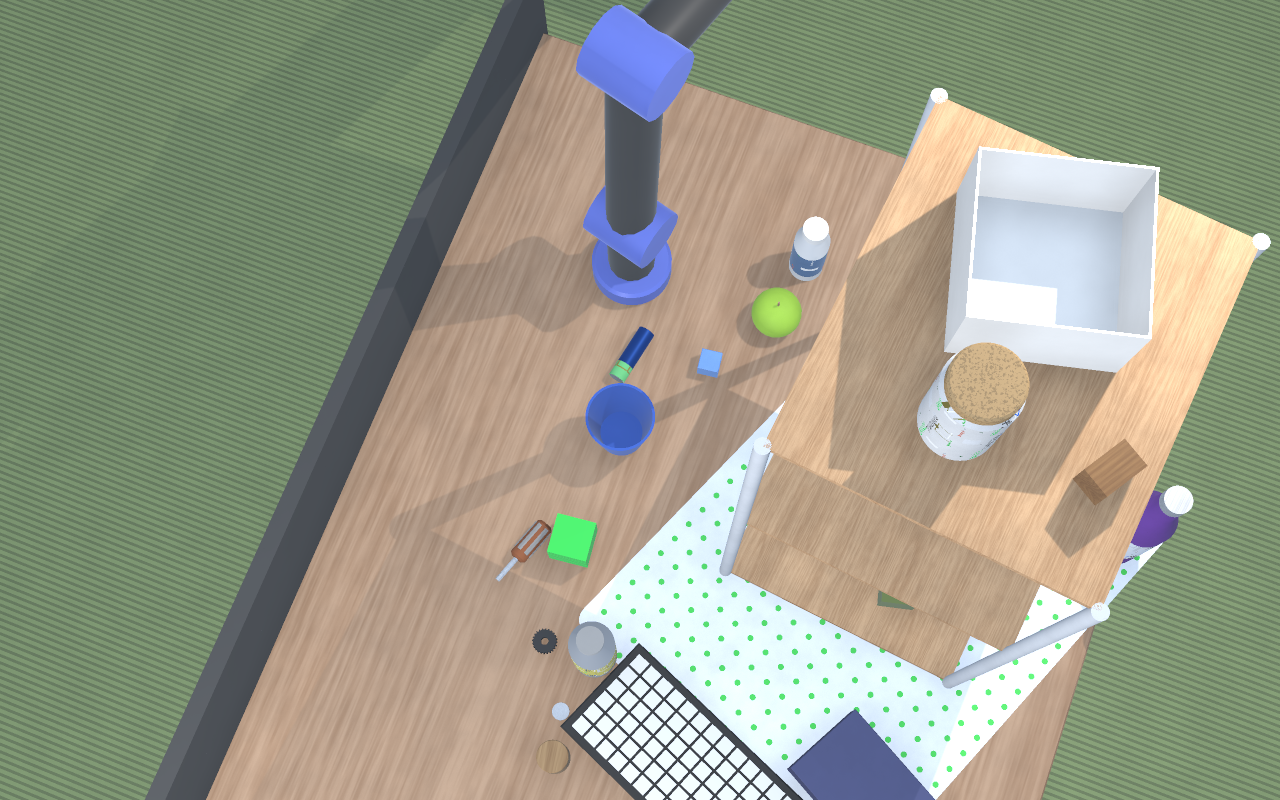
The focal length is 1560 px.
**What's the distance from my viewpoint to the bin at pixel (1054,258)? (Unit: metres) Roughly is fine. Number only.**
1.3

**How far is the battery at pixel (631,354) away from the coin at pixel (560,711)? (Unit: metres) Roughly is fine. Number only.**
0.4

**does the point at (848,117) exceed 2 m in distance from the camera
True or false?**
true

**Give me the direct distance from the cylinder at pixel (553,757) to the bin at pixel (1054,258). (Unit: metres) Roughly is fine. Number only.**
0.8

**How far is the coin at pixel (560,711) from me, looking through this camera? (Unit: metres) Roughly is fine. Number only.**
1.8

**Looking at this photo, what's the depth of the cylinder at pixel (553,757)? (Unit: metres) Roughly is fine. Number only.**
1.7

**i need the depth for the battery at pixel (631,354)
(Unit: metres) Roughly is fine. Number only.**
1.9

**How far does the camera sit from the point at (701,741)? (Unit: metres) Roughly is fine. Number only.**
1.8

